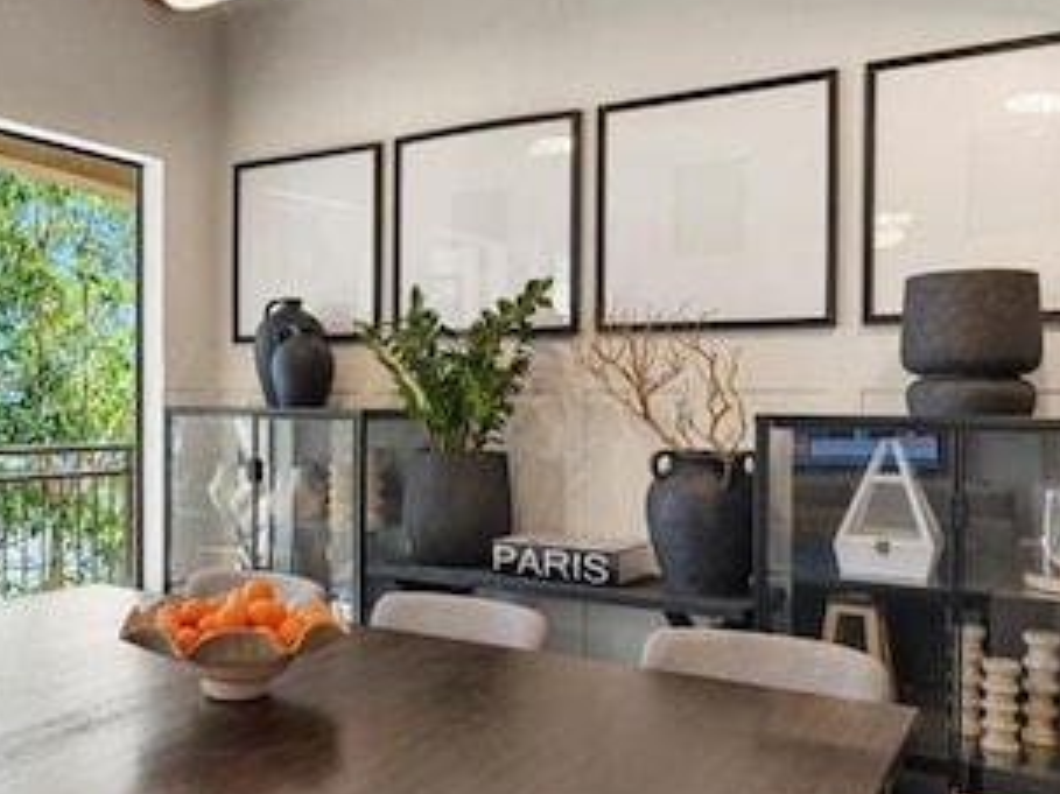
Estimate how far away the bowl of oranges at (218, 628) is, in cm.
173.1
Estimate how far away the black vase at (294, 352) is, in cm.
363.0
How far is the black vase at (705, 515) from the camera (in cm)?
273.4
